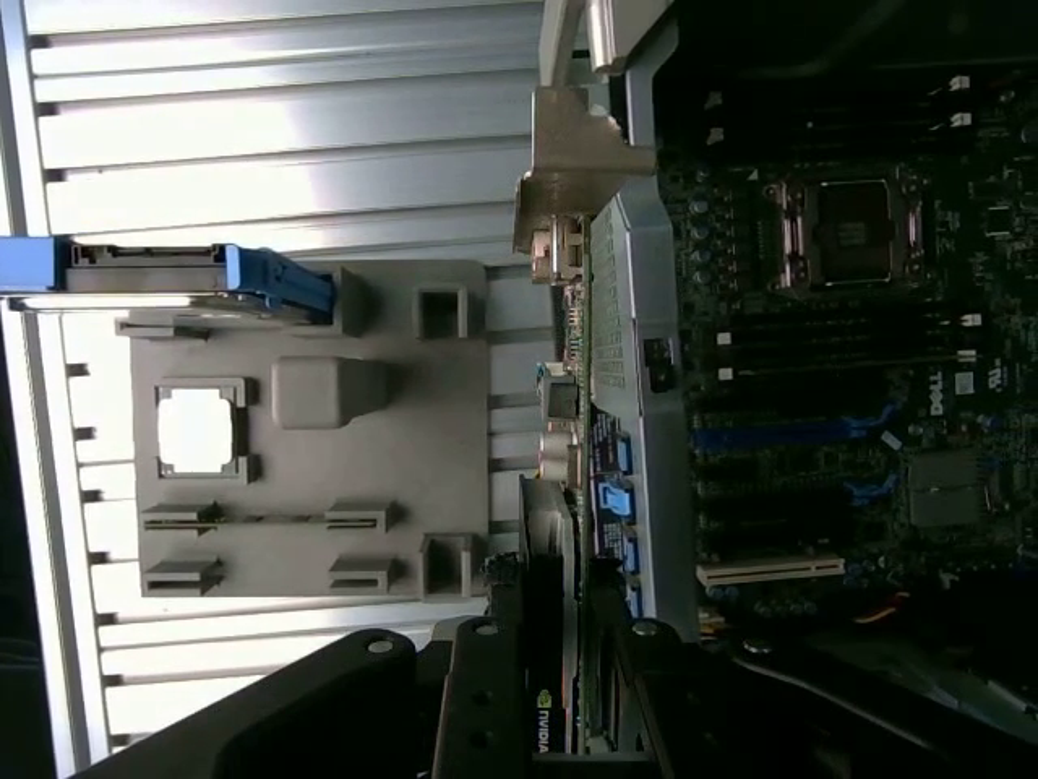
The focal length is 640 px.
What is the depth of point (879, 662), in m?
0.343
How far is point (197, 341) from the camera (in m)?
0.387
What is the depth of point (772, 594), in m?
0.387
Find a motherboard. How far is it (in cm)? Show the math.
Position in the image: (855, 219)
Opposite edges: (849, 83), (849, 617)
Apparent size = 617 - 83 = 534 px
Actual size ~ 31.8 cm
Depth = focal length * actual size / apparent size = 640 * 31.8 / 534 = 38.1 cm
